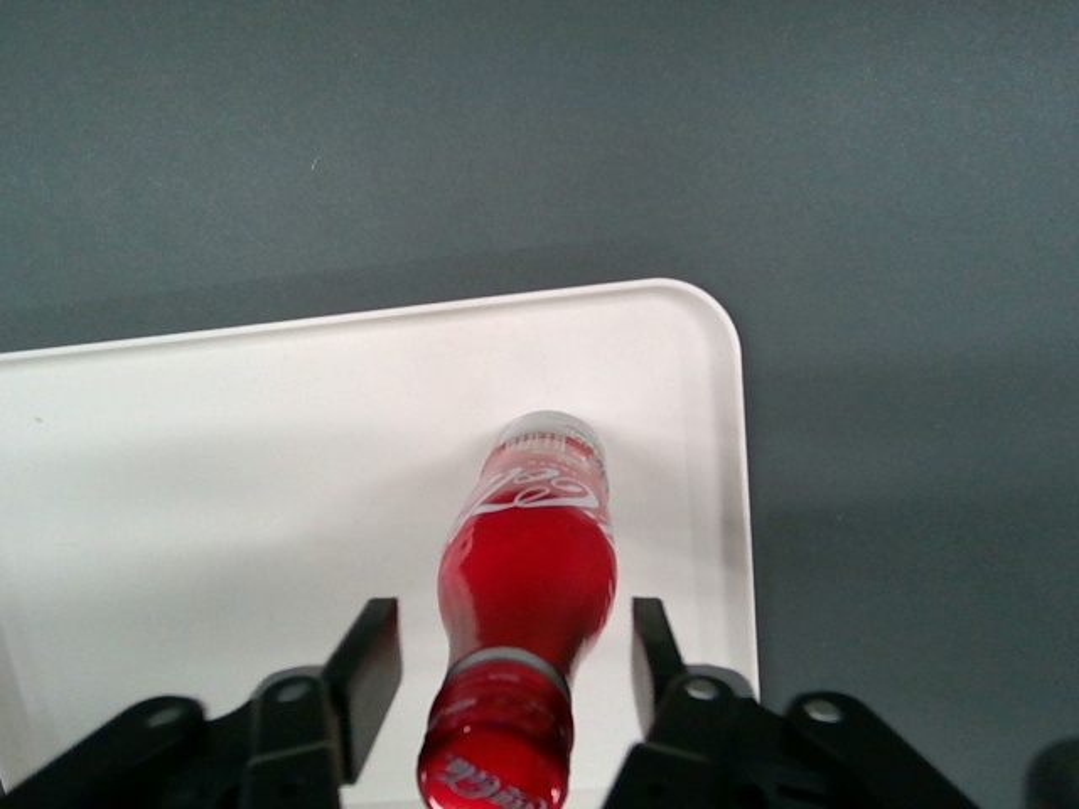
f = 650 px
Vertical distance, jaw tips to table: 6 inches
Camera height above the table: 11 inches
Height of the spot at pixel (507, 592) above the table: 6 inches
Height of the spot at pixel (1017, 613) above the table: 0 inches
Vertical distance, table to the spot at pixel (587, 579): 5 inches
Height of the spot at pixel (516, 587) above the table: 6 inches
